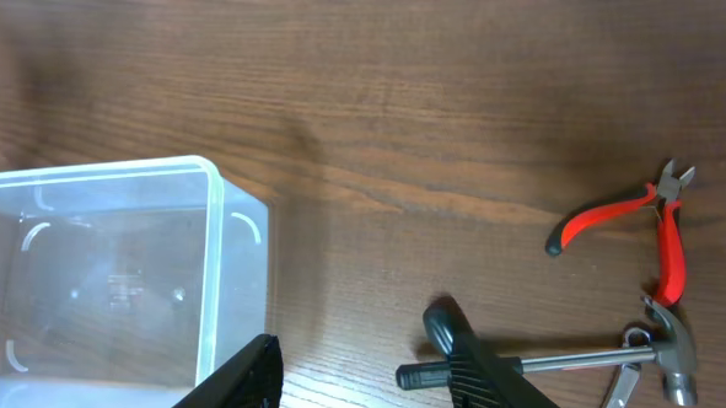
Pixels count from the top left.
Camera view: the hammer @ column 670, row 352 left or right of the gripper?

Right.

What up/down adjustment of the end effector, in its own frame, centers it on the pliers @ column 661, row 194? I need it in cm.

For the arm to point straight at the pliers @ column 661, row 194, its up/down shift in the end effector's frame is 2.5 centimetres down.

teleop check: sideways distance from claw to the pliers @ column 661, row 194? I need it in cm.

Estimate: 20.5 centimetres right.

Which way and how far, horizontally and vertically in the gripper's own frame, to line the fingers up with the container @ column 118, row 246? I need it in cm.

The gripper should go 23.4 centimetres left and 11.1 centimetres down.

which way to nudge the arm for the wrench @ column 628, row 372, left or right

Easy: right.

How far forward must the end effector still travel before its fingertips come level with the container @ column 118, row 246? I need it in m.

Something like 0.264 metres.

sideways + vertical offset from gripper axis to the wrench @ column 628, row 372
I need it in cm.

The in-plane displacement from the gripper axis to the wrench @ column 628, row 372 amounts to 17.2 centimetres right and 12.3 centimetres down.

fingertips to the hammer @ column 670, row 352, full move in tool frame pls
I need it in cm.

The fingertips will meet the hammer @ column 670, row 352 after a gripper-frame move of 19.0 centimetres right, 10.3 centimetres down and 11.6 centimetres forward.

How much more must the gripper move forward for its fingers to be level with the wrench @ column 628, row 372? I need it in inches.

Close to 4.7 inches.

